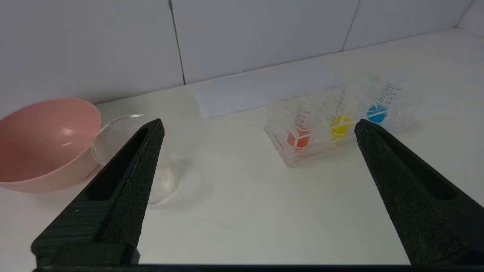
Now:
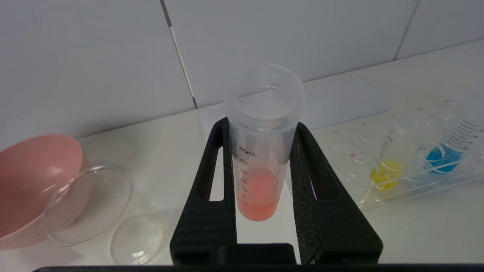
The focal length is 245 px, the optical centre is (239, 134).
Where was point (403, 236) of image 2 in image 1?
[352, 167]
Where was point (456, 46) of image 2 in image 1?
[384, 43]
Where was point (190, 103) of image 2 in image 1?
[180, 80]
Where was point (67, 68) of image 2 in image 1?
[79, 39]
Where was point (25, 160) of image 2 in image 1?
[38, 121]
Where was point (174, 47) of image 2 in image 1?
[174, 27]
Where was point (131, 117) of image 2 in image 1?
[129, 89]
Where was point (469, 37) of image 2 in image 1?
[392, 37]
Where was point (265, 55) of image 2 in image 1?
[247, 40]
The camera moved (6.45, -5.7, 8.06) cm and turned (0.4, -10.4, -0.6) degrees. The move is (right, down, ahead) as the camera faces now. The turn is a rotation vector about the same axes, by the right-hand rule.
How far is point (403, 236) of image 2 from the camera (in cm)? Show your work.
In image 1: (352, 167)
Lens distortion: small
With the camera's turn undone = (352, 167) rotated by (-0.4, 10.4, 0.6) degrees = (411, 174)
Parallax in y = 174 - 236 = -62 px
Pixels from centre = 174 - 134 = 40 px
Depth = (focal length · move down - pixels from centre · move ahead) / parallax = (245 · (-5.7) - 40 · 8.06) / (-62) = (-1396.5 - 322.4) / (-62) = -1718.9 / (-62) = 27.7 cm
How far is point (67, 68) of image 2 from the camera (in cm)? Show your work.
In image 1: (79, 39)
Lens distortion: small
With the camera's turn undone = (79, 39) rotated by (-0.4, 10.4, 0.6) degrees = (137, 48)
Parallax in x = 137 - 67 = 70 px
Pixels from centre = 137 - 239 = -102 px
Depth = (focal length · move right - pixels from centre · move ahead) / parallax = (245 · 6.45 - (-102) · 8.06) / 70 = (1580.25 - (-822.12)) / 70 = 2402.37 / 70 = 34.3 cm
